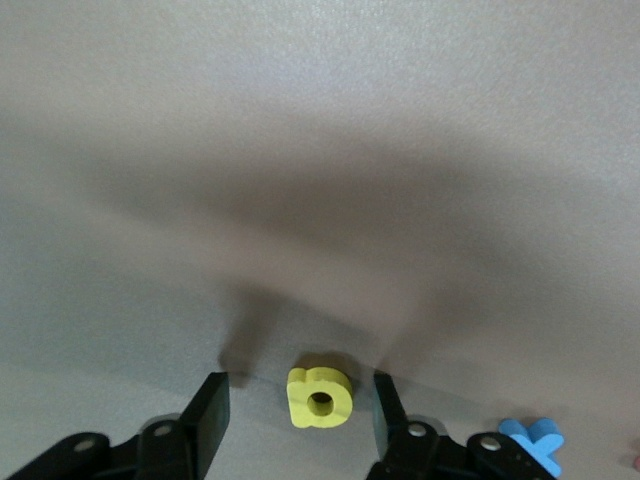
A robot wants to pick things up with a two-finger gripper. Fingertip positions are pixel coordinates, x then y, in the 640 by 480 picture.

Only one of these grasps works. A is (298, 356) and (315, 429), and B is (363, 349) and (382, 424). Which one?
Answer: A

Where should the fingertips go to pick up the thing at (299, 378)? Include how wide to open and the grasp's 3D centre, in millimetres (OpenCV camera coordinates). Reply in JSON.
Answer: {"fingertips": [[264, 394], [381, 393]], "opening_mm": 47, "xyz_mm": [0, 59, 153]}

